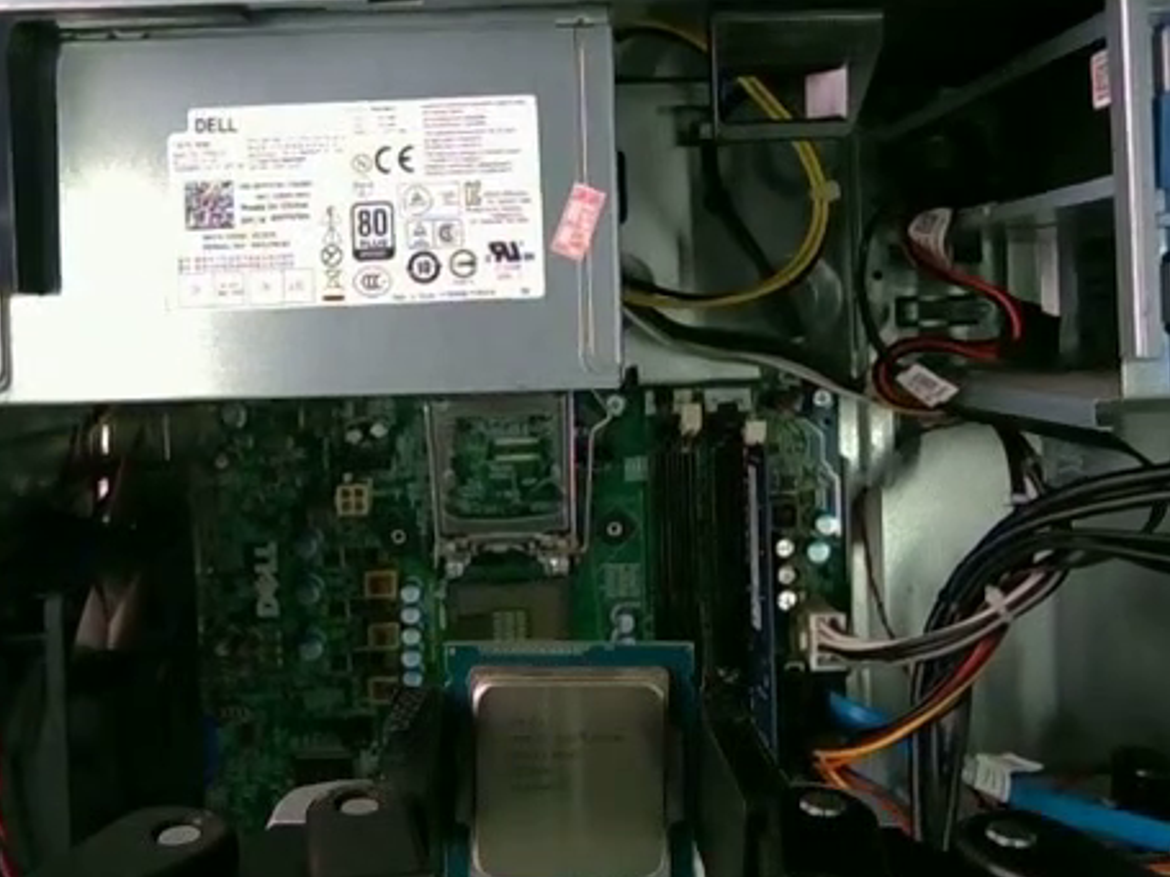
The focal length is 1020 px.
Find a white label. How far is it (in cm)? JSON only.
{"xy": [309, 201], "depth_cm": 21.2}
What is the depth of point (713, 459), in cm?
34.6
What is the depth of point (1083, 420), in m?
0.226
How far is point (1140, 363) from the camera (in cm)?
21.1
